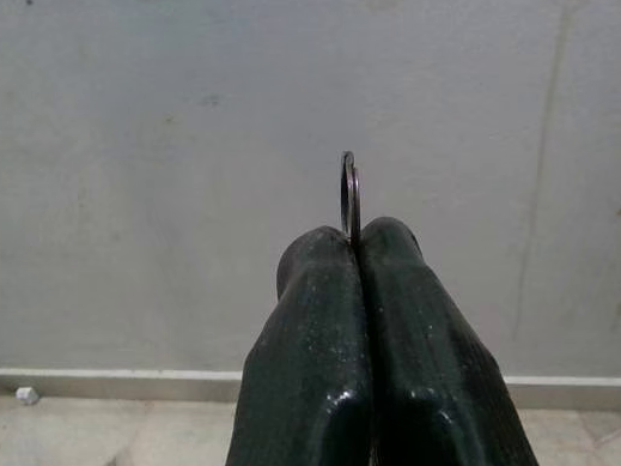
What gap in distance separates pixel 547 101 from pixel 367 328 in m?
0.699

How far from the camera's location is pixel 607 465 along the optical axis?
0.897 metres

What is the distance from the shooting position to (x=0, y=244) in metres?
0.864

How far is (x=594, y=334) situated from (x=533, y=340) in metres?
0.105

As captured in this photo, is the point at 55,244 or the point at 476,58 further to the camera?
the point at 55,244

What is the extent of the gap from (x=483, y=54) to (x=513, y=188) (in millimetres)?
216

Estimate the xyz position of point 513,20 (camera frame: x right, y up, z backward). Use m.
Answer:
(0.257, 0.269, -0.606)

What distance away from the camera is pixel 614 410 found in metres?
0.964

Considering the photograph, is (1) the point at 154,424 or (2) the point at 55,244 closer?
(2) the point at 55,244

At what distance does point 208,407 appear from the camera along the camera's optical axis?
104.3 centimetres

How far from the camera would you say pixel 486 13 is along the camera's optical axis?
1.978 ft

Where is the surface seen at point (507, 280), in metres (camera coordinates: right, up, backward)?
(0.335, -0.080, -0.830)

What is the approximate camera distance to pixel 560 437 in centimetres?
94.4

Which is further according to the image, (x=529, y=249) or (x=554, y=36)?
(x=529, y=249)

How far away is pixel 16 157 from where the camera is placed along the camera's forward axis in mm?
778

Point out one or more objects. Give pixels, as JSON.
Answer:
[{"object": "key ring", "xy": [349, 192]}]

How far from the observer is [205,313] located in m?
0.911

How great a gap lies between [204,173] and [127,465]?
2.001ft
